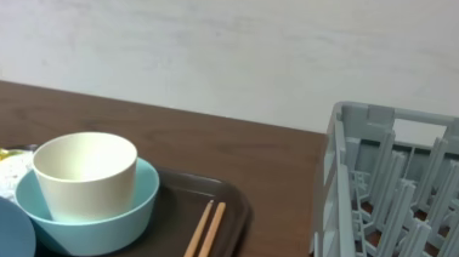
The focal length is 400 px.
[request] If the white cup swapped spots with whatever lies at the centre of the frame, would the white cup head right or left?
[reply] Right
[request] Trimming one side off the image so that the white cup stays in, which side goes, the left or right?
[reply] Right
